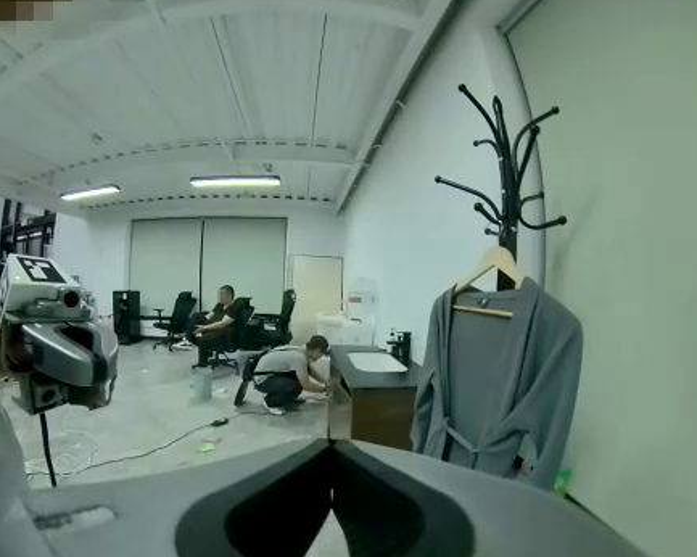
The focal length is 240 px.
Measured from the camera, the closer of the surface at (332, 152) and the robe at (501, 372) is the robe at (501, 372).
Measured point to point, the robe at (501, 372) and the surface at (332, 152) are 10.0 ft apart.
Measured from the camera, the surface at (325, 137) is 8.8 ft away.
